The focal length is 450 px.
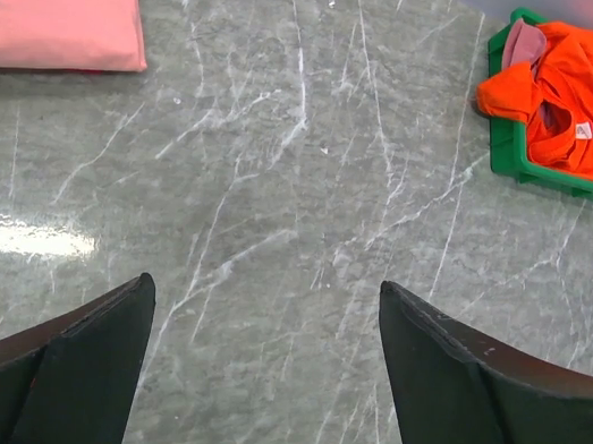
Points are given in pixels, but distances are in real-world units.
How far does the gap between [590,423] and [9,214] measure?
0.429 meters

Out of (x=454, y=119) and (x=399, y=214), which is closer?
(x=399, y=214)

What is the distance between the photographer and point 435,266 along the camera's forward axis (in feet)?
1.896

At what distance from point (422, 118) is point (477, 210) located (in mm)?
151

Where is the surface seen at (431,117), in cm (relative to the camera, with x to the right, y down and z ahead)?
(18.5, -14.4, 61.9)

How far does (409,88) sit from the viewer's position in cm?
60.9

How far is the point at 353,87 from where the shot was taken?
22.27 inches

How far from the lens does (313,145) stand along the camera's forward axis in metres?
0.524

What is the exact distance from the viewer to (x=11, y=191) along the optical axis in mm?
375

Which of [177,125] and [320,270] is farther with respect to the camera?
[320,270]

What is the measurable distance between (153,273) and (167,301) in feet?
0.099

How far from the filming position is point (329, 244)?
51.2 cm

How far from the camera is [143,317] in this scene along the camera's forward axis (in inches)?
5.40

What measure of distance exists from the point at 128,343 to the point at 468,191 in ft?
1.921

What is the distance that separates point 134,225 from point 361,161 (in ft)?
0.920

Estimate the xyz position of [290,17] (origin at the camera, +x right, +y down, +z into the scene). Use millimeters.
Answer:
(-7, -246, 540)

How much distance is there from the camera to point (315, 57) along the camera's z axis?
0.547 meters

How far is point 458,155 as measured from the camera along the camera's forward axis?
0.630 meters

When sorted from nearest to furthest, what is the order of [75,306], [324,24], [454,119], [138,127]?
1. [75,306]
2. [138,127]
3. [324,24]
4. [454,119]

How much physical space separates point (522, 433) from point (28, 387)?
0.262 feet

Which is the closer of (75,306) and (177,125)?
(75,306)

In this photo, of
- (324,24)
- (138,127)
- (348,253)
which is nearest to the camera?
(138,127)

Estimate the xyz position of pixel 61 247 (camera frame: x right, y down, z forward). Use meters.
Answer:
(-0.209, 0.023, 0.386)
